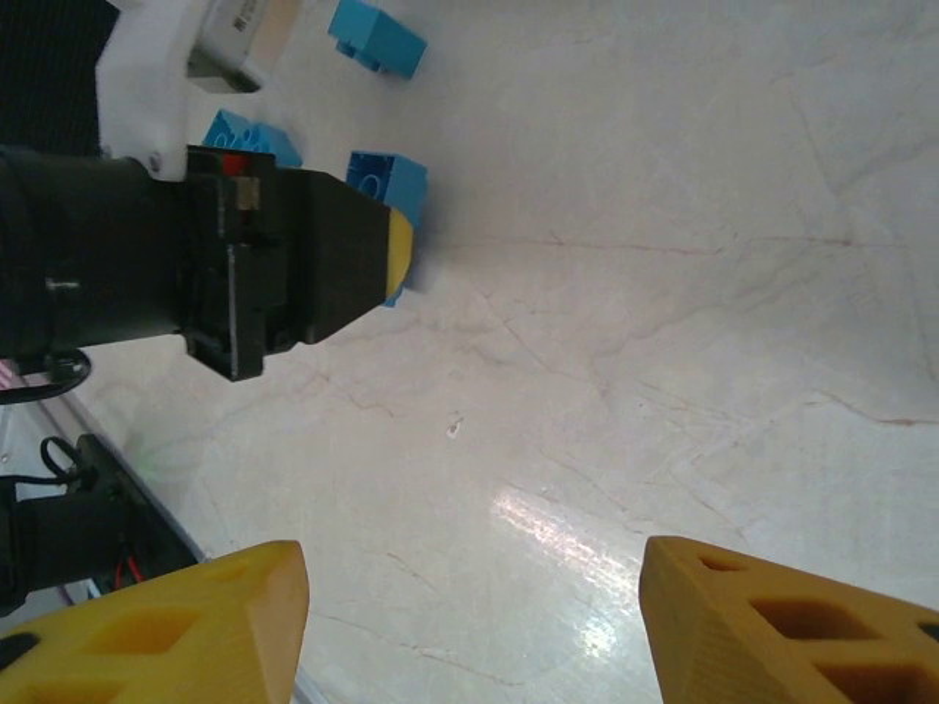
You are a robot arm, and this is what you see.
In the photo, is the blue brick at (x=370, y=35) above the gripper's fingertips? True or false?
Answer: True
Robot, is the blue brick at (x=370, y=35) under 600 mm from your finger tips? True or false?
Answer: True
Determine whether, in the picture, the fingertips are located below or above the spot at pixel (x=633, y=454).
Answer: Below
